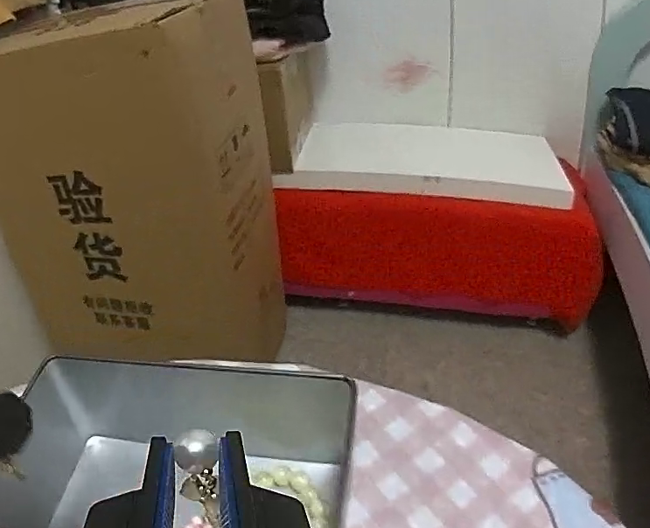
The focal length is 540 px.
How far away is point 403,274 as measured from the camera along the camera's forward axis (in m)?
1.262

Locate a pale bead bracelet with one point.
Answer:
(289, 485)

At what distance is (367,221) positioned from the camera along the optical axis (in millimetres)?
1190

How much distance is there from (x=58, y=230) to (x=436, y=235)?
77.9cm

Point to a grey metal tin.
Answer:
[113, 385]

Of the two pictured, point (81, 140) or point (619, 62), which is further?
point (619, 62)

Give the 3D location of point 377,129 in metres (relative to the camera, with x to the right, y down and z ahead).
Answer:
(0.147, -0.350, 1.395)

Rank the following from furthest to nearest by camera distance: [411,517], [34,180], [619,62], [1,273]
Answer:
[619,62] → [1,273] → [34,180] → [411,517]

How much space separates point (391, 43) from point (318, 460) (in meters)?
1.255

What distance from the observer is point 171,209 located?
0.811 meters

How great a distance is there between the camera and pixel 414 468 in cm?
25.1

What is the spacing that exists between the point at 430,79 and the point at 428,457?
1.252 m

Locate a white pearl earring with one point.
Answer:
(197,448)

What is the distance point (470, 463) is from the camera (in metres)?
0.253

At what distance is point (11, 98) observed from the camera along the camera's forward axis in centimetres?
71.1

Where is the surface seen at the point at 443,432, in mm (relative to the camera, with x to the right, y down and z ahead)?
(64, 84, 268)

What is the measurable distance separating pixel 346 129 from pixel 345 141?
72mm

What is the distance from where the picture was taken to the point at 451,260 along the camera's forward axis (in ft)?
3.986

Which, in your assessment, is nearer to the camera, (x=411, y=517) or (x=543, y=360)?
(x=411, y=517)

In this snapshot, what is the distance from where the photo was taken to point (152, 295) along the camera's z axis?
0.926 meters
